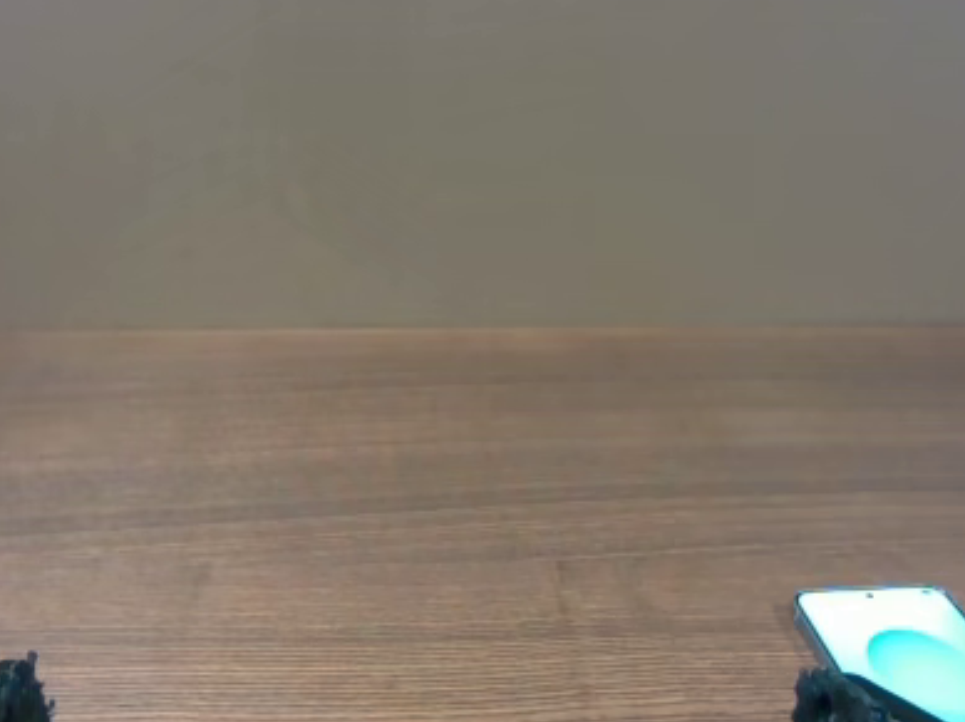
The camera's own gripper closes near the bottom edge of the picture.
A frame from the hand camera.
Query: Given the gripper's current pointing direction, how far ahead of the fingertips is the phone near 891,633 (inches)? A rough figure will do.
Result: roughly 8 in
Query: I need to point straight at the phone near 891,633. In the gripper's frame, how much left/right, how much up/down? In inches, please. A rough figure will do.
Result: right: 8 in / down: 6 in
